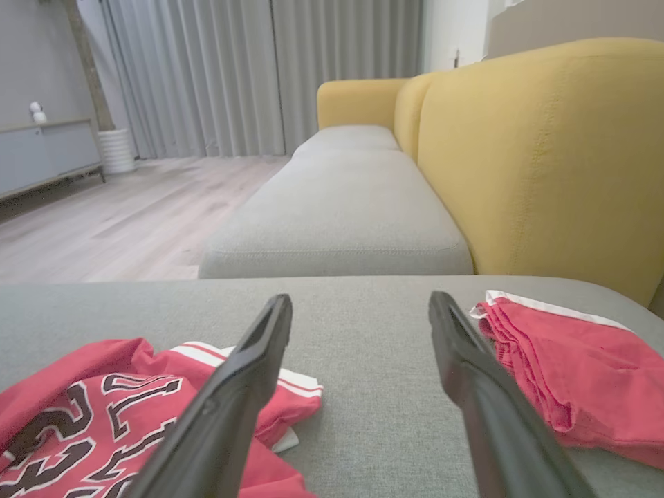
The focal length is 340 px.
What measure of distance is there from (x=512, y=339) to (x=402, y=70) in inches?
145.77

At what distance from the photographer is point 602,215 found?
1.679 feet

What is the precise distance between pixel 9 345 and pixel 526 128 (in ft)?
2.391

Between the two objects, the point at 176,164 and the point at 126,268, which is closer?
the point at 126,268

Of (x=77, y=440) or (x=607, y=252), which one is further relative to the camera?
(x=607, y=252)

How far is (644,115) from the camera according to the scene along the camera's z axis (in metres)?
0.454

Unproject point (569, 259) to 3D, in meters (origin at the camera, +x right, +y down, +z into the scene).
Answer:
(0.403, 0.016, 0.549)

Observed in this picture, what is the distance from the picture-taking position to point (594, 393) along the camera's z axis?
0.704 feet

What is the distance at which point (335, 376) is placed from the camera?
29.1 centimetres

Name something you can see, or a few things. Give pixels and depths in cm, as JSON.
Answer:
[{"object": "jersey", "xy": [84, 409], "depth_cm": 24.2}]

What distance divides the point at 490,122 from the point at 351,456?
0.654 m

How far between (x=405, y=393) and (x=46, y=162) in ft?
9.872

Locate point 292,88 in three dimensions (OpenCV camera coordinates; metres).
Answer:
(-0.392, -1.604, 3.573)

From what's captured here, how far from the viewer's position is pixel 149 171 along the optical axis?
334.4 cm

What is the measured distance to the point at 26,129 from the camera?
2259 millimetres

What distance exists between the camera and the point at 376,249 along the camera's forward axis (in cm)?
65.9

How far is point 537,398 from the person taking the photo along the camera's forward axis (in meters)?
0.222

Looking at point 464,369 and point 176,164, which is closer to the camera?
point 464,369
